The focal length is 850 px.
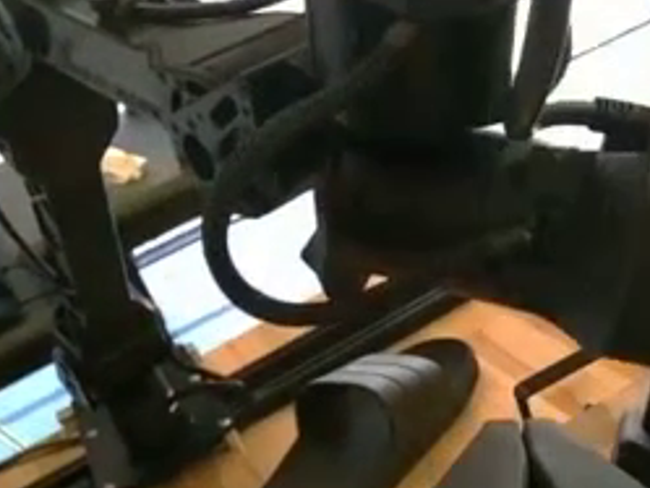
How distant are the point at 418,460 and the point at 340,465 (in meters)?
0.062

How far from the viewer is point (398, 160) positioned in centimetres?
28.3

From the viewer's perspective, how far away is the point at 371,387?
619mm

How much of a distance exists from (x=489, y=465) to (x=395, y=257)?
0.207 meters

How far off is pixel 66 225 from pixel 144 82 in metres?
0.240

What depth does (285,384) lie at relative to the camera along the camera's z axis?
78.4cm

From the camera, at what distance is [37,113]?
53.0 cm

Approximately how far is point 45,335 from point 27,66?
0.563m

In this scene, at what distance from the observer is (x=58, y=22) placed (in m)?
0.457

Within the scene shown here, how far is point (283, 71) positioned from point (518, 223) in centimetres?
10.9

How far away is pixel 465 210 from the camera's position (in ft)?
0.913

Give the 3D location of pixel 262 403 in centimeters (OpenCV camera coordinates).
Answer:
(-5.4, 14.5, 77.6)

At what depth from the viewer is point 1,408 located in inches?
38.70

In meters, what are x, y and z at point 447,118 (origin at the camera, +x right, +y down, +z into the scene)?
(0.040, -0.040, 0.272)

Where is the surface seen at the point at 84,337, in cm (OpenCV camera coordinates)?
(-18.3, 7.4, 68.5)

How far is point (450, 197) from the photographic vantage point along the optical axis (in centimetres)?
27.9

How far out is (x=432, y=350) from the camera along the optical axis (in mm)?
694
